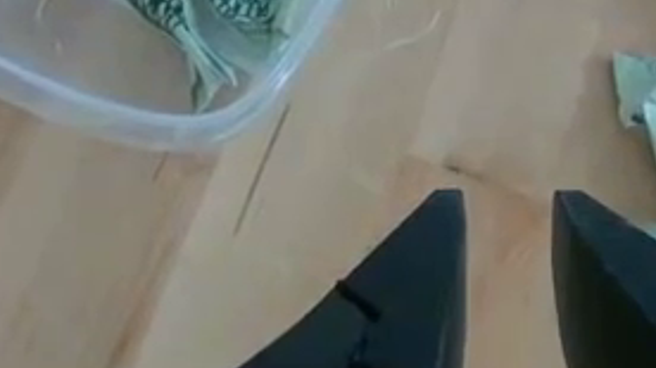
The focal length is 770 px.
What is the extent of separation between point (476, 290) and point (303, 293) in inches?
1.77

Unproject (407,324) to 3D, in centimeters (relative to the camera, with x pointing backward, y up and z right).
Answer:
(-7.0, -1.2, 0.7)

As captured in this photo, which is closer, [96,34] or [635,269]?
[635,269]

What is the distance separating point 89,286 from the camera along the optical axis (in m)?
0.200

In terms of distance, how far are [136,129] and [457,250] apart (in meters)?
0.133

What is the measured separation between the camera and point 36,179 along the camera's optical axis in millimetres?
203

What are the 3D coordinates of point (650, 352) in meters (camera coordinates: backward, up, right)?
(-0.068, -0.015, 0.029)

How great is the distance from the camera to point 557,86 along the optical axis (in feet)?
0.704

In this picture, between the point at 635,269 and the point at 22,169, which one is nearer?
the point at 635,269

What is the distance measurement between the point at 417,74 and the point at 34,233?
103 mm

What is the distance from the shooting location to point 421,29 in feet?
0.705

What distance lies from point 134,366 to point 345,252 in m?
0.056

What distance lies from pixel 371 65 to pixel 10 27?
3.63 inches

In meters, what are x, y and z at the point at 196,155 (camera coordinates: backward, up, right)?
(-0.206, 0.008, -0.033)

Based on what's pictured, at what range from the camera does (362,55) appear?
0.213 metres

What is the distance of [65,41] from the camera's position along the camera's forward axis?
0.681ft

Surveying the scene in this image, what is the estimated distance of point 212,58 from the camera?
0.658ft

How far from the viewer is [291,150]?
208mm

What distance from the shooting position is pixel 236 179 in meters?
0.206

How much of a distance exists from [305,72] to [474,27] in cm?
5.0
